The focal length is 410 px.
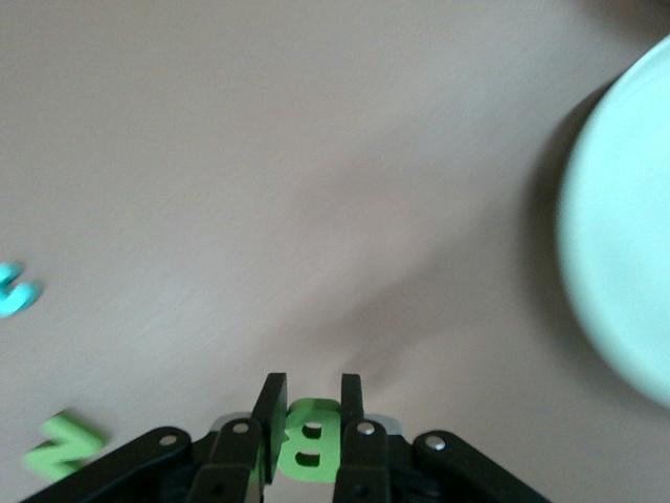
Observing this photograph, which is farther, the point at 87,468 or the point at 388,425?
the point at 388,425

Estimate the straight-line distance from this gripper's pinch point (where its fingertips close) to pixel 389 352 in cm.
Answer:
6.6

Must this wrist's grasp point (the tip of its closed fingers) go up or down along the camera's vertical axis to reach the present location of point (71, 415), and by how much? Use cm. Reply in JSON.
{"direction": "down", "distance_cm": 2.3}

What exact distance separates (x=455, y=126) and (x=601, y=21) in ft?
0.31

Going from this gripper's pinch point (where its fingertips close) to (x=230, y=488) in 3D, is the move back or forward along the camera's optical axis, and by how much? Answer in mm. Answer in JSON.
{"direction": "back", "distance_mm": 79}

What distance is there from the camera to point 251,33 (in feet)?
0.68

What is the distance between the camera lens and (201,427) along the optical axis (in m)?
0.22

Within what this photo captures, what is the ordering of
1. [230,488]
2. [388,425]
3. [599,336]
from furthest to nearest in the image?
1. [599,336]
2. [388,425]
3. [230,488]

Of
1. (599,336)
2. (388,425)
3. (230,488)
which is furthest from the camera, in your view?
(599,336)

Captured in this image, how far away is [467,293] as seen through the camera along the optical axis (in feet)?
0.71

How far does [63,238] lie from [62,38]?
0.338 ft

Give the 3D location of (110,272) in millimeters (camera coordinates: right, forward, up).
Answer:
(-121, 213, -9)

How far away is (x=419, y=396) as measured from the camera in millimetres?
218

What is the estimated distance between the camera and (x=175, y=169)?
211mm

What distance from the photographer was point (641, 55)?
0.694 feet

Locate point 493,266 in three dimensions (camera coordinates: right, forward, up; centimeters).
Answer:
(8.3, 21.6, -0.6)

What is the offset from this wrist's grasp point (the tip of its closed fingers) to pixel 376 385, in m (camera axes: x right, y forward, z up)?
(0.031, 0.053, -0.007)

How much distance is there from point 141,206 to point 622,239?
24.9 centimetres

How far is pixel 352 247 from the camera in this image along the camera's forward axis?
214 mm

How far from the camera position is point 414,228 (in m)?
0.21

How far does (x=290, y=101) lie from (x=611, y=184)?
169 millimetres

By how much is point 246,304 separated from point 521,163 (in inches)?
6.43

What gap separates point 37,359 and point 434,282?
0.22 meters

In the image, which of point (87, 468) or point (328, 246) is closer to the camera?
point (87, 468)

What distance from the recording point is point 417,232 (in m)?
0.21

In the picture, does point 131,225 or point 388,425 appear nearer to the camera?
point 388,425

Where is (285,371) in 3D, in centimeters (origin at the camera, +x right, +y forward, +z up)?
(-2.8, 21.7, -6.2)
